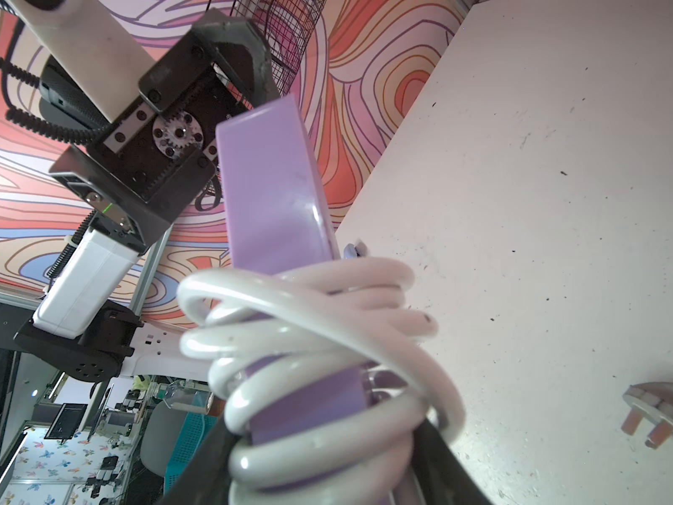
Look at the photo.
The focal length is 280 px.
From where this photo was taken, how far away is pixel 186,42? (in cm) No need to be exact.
18 centimeters or so.
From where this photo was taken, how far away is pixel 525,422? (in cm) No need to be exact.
28 centimeters or so.
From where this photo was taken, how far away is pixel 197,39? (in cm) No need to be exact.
19 centimeters or so.
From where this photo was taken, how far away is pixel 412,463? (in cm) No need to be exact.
8 centimeters or so.
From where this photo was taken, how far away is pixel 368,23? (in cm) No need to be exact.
59 centimeters or so.
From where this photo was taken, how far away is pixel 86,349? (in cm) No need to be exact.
36 centimeters or so.
